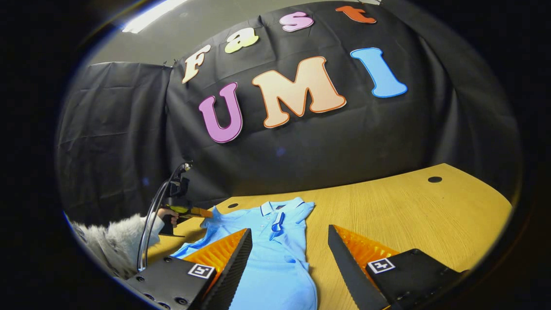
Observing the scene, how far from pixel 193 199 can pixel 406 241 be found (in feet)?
3.52

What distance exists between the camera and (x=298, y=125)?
0.63m

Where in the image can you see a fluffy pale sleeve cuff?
(117, 240)

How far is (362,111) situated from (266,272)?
655 millimetres

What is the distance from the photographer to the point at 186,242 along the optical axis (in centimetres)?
36.6

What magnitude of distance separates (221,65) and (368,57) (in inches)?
30.40

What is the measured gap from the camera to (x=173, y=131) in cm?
87.5

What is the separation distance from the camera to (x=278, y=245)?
30.7cm

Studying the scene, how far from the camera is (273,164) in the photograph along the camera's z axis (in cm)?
70.2

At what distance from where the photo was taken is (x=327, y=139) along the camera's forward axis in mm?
596

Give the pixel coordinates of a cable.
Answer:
(148, 224)

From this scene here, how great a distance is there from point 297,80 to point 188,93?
2.257 feet

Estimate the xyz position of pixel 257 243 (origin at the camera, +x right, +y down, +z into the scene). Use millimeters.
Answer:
(-49, 251, 331)

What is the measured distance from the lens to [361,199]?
415mm

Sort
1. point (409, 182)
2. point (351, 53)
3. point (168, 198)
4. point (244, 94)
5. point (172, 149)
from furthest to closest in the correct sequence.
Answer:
point (172, 149)
point (244, 94)
point (351, 53)
point (409, 182)
point (168, 198)

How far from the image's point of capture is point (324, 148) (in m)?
0.60

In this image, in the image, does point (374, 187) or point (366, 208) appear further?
point (374, 187)

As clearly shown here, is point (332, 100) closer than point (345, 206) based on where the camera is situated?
No

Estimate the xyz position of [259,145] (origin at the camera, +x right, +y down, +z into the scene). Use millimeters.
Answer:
(-74, -48, 707)

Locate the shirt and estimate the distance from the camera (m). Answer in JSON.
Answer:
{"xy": [268, 270], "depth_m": 0.227}
